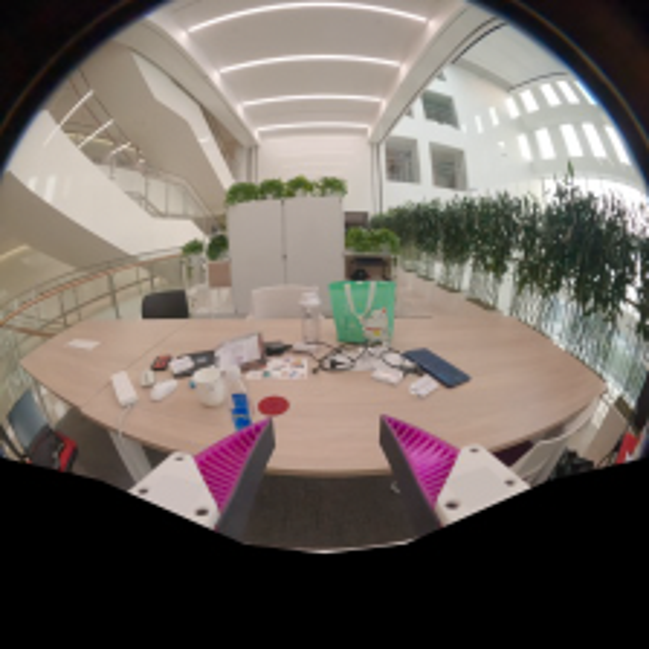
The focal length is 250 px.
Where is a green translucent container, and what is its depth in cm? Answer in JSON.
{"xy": [360, 311], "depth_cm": 103.3}
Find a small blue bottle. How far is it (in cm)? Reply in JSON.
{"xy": [241, 409], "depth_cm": 50.9}
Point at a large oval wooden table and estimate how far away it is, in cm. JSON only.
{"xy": [349, 421], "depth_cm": 61.9}
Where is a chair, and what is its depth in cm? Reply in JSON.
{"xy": [166, 302], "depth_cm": 176.8}
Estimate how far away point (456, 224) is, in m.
3.248
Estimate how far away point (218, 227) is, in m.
6.439
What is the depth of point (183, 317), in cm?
178.6
